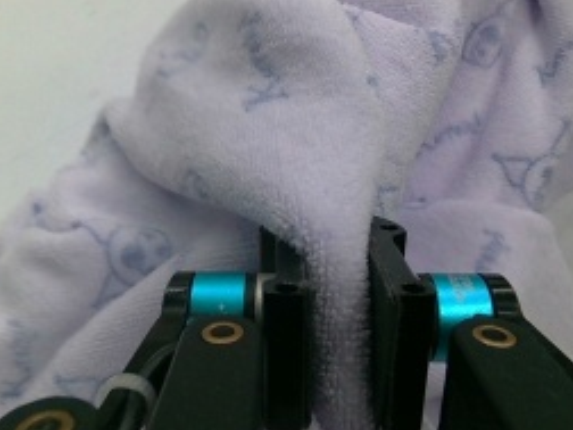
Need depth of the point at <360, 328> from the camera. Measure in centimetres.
9.1
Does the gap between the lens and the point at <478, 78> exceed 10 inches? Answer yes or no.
No
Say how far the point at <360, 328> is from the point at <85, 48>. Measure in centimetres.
24.5
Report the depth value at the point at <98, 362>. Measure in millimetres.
107
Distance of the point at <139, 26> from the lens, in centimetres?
28.6
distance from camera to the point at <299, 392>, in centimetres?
8.2
